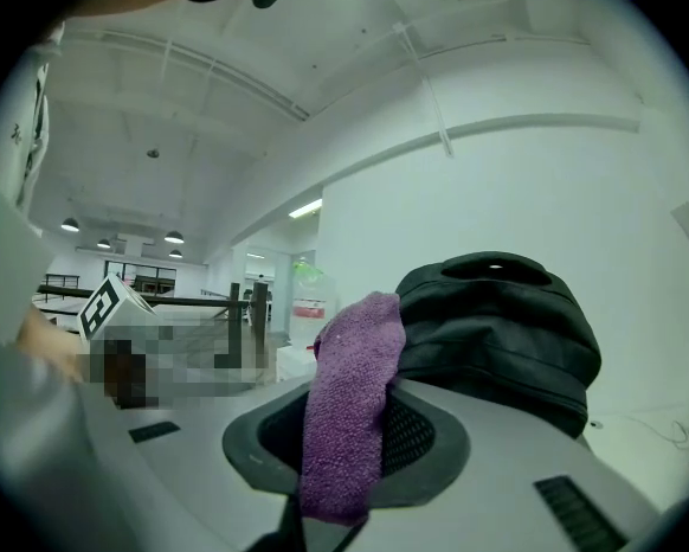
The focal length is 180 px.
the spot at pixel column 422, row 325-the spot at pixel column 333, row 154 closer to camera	The spot at pixel column 422, row 325.
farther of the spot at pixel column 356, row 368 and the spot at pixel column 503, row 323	The spot at pixel column 503, row 323.
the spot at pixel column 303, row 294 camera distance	97 cm.
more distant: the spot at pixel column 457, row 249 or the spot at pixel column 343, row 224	The spot at pixel column 343, row 224.
